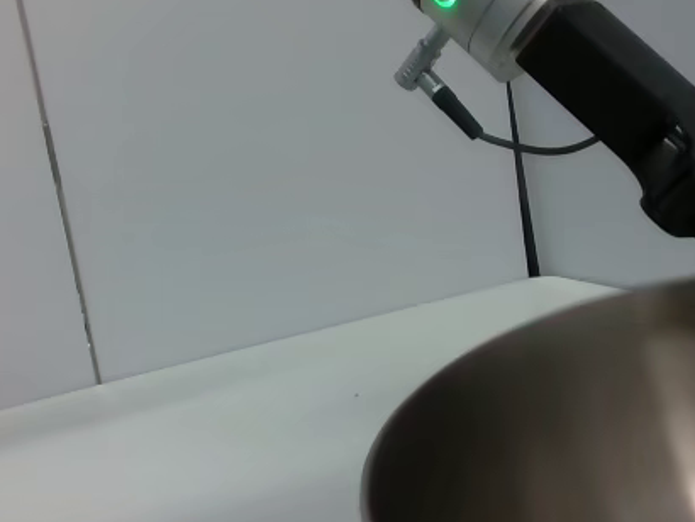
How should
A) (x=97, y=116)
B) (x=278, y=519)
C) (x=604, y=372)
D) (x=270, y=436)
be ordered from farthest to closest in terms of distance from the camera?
(x=97, y=116), (x=270, y=436), (x=278, y=519), (x=604, y=372)

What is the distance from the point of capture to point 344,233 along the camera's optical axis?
0.90m

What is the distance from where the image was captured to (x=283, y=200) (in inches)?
34.20

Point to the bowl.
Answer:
(614,487)

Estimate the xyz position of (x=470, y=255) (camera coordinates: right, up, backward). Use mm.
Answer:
(114, 6, -953)

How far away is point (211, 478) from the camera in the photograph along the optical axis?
593mm

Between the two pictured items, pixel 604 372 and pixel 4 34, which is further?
pixel 4 34

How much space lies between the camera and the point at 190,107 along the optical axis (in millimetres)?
824

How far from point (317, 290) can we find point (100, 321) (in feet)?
0.62

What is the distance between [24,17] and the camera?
76.3 cm

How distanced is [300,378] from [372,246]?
7.18 inches

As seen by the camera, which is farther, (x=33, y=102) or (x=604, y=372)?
(x=33, y=102)

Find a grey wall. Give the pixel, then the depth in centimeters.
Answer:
[190, 148], 82.8 centimeters

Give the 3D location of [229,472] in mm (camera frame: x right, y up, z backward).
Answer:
(-69, -124, -602)

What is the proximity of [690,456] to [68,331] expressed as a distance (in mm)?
534

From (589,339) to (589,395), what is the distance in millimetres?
23

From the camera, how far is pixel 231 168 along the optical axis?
84.5 centimetres

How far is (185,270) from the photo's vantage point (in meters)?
0.84

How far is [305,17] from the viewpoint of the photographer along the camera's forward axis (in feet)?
2.80
